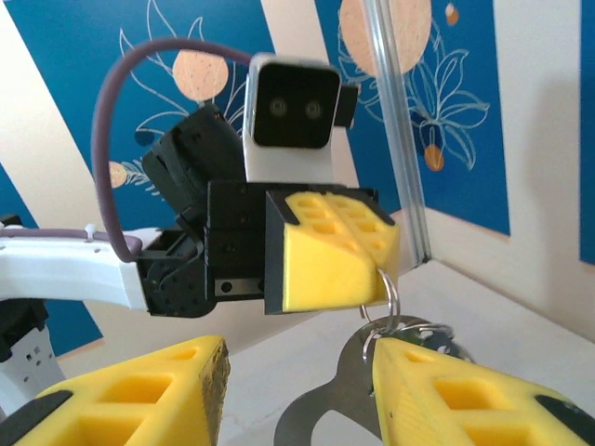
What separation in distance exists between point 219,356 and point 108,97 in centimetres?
13.8

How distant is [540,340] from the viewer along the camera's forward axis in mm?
601

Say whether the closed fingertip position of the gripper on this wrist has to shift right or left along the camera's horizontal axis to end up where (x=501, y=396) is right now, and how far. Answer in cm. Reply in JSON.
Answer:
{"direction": "right", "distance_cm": 3.5}

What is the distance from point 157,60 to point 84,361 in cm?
62.7

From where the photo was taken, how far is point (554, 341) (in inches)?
23.30

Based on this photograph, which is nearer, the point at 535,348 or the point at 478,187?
the point at 535,348

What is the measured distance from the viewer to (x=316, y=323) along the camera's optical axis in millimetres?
811

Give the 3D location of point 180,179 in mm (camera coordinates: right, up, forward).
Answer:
(-79, 30, 252)

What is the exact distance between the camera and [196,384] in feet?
0.23

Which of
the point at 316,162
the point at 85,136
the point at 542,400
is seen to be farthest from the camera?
the point at 85,136

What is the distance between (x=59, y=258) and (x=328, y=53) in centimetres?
65.5

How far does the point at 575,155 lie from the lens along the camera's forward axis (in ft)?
1.66

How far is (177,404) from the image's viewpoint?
0.201ft

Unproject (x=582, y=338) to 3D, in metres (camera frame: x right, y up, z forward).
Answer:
(0.462, -0.187, 0.583)

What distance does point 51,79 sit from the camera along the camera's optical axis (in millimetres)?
620

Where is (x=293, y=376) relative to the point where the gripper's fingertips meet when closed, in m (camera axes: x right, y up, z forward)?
(-0.006, -0.255, 0.590)

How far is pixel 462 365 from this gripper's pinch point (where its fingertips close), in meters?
0.04

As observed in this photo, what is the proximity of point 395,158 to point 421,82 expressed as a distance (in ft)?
0.61

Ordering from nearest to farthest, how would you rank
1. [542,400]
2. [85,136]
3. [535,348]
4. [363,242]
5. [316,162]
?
[542,400]
[363,242]
[316,162]
[535,348]
[85,136]

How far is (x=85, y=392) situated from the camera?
6.4 cm

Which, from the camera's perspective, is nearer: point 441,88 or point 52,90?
point 52,90

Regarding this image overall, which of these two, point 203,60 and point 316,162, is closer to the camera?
point 316,162

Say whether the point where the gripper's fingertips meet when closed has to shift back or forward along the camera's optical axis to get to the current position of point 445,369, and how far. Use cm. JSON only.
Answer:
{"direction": "back", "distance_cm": 2.1}

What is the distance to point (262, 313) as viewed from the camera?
2.840 ft

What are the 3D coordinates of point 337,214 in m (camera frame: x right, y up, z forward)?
(0.018, 0.004, 0.155)

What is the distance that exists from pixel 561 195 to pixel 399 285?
1.292 ft

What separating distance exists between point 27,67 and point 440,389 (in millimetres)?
774
